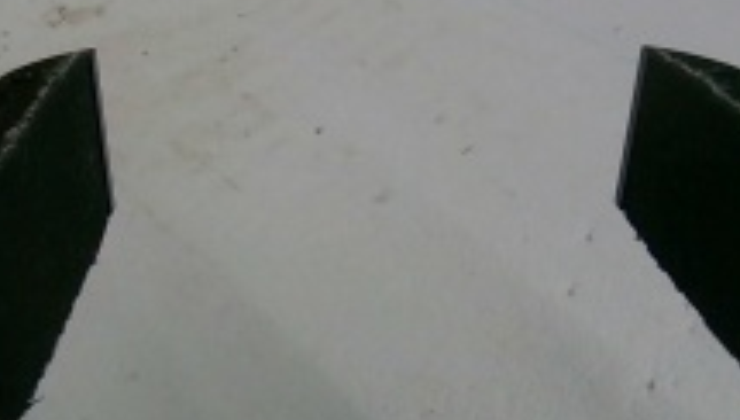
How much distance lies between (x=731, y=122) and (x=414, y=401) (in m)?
0.102

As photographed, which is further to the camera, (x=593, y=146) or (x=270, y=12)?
(x=270, y=12)

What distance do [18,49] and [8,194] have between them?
0.621 feet

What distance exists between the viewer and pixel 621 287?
197 mm

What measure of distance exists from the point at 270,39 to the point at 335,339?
11.7 centimetres

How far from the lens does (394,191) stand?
0.695ft

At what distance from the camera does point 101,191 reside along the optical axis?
11.2 cm

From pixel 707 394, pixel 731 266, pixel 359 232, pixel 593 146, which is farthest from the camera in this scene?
pixel 593 146

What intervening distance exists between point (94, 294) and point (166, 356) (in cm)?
2.6

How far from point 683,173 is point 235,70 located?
0.169 meters

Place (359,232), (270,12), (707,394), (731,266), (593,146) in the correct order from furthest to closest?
(270,12), (593,146), (359,232), (707,394), (731,266)

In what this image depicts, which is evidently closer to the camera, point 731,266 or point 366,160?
point 731,266

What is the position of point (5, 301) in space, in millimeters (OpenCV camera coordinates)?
(-38, 10, 76)

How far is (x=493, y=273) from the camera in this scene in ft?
0.643

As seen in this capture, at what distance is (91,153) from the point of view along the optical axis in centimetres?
10.6

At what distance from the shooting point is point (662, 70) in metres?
0.103

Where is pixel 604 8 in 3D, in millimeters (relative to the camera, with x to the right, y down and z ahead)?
(85, -74, 277)

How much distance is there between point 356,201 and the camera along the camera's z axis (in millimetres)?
208

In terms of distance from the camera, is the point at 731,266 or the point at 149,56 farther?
the point at 149,56

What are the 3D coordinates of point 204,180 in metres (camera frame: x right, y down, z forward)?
(-0.047, -0.008, 0.209)

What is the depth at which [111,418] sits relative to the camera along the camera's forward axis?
0.163 m

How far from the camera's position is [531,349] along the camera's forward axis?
0.183 metres
